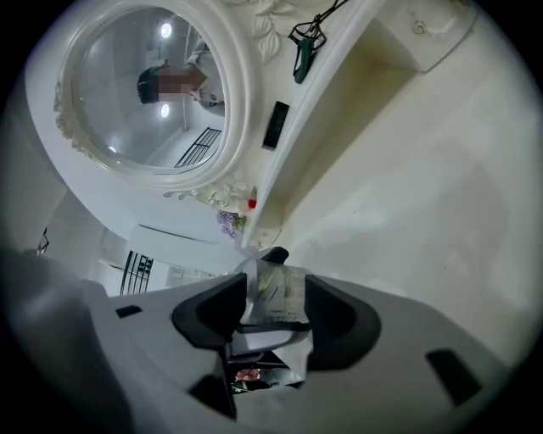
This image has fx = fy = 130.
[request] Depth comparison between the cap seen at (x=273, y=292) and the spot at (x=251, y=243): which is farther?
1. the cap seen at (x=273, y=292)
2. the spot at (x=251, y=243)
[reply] 2
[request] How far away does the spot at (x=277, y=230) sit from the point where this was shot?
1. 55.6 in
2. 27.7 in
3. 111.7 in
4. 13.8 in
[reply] 4
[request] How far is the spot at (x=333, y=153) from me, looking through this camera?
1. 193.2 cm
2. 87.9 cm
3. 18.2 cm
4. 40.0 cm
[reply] 3
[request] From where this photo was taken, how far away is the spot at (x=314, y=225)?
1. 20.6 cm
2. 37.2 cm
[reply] 1
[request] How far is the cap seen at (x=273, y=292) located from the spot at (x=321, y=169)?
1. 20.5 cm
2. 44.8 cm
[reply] 1
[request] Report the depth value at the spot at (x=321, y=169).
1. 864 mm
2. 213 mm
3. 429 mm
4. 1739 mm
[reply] 2
